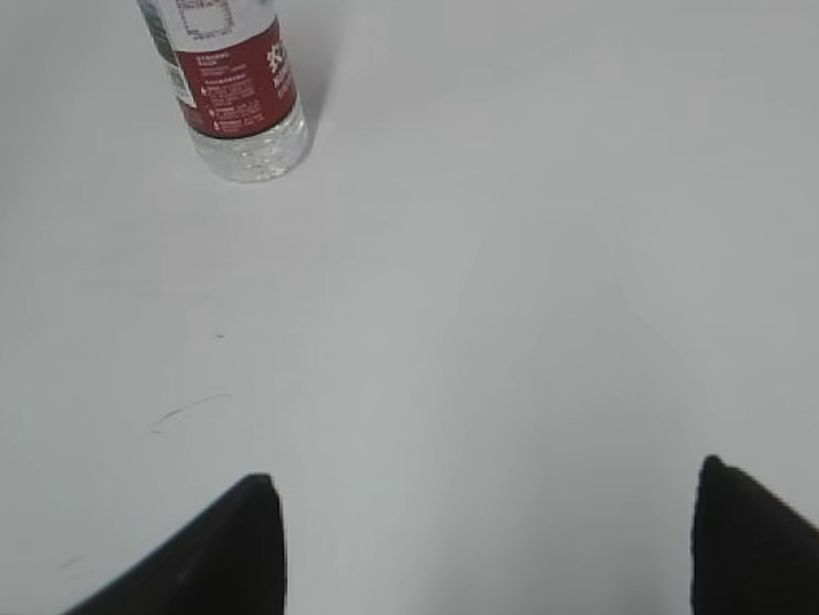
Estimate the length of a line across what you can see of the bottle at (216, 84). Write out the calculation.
Actual size ≈ 5.9 cm
Edge pixels: (178, 98), (287, 61)
Apparent size = sqrt((287 - 178)^2 + (98 - 61)^2) = 115 px
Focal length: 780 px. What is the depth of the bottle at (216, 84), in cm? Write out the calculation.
Distance = focal length * actual size / apparent size = 780 * 5.9 / 115 = 40.0 cm
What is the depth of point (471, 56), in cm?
52.1
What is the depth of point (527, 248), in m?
0.43
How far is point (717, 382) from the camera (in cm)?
38.2
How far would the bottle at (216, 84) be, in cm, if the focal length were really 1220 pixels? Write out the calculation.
Distance = focal length * actual size / apparent size = 1220 * 5.9 / 115 = 62.6 cm
